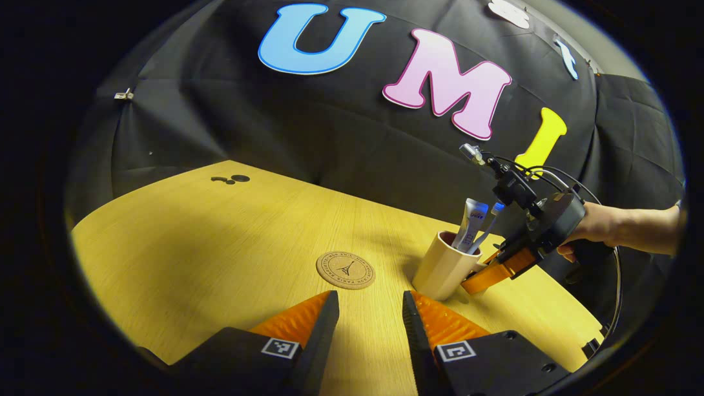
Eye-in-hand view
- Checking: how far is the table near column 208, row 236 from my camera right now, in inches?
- About 9.8 in.
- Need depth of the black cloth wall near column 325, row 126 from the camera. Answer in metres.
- About 0.533 m.
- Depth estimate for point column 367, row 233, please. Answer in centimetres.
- About 43.4 cm.
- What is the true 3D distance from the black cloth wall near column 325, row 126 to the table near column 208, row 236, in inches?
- About 16.6 in.
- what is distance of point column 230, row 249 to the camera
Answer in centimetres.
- About 24.7 cm.
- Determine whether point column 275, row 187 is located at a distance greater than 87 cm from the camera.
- Nope.
